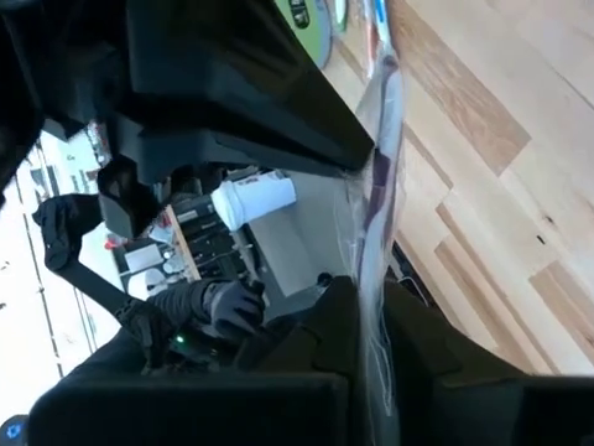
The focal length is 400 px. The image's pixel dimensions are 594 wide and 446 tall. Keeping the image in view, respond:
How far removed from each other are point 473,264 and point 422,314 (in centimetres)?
32.0

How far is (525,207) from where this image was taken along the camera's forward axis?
0.289m

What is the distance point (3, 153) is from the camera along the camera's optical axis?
125mm

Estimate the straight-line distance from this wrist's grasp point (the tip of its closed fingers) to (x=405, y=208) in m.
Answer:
0.348

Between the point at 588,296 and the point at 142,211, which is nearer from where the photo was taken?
the point at 142,211

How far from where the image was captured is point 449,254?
1.294 feet

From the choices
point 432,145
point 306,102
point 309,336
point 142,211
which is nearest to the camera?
point 309,336

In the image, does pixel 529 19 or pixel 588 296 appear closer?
pixel 529 19

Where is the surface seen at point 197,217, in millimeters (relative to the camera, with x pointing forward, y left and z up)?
(3627, 871, 49)

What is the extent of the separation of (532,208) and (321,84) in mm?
225

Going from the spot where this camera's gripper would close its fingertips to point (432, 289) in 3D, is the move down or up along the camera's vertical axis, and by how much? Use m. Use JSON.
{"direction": "down", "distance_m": 0.056}

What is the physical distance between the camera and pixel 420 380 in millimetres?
61

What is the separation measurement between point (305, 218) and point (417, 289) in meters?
2.911

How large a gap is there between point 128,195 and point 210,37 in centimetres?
8.5

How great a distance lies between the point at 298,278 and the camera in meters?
3.652

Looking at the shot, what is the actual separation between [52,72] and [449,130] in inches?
11.50

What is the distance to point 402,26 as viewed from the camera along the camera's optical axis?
34.2cm

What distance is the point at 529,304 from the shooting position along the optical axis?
0.319 metres

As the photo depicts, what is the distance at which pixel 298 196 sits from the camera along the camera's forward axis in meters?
3.307

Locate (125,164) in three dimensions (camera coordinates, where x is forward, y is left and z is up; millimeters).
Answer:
(175, 72, 25)

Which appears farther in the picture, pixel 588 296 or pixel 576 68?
pixel 588 296

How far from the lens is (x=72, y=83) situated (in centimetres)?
12.8

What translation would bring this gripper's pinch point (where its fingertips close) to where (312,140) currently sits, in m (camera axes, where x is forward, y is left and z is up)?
(0.019, 0.013, 0.045)

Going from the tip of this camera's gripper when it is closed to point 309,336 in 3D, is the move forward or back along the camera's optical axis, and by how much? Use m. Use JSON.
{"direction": "back", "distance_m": 0.037}

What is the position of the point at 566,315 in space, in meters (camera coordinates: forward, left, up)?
(0.287, -0.203, -0.069)

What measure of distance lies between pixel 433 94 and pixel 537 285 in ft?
0.584

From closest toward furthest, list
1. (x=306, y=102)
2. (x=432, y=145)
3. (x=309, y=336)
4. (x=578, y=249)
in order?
(x=309, y=336)
(x=306, y=102)
(x=578, y=249)
(x=432, y=145)
